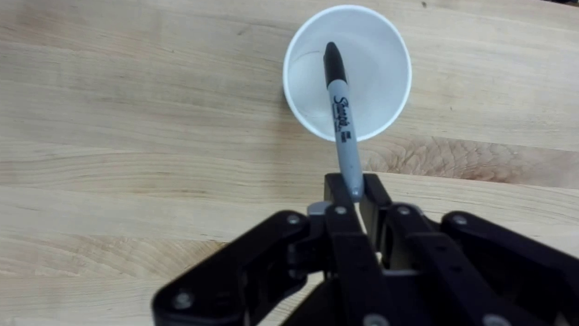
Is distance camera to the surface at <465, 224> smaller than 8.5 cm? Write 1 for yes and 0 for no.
0
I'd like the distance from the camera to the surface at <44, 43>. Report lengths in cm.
Roughly 29.4 cm.
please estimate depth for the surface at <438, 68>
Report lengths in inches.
The camera is 13.6 in from the surface at <438, 68>.
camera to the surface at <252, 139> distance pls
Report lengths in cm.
About 33.0 cm.
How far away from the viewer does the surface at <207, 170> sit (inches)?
Maybe 13.0 in.
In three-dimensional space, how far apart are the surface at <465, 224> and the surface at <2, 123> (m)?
Straight line: 0.366 m.
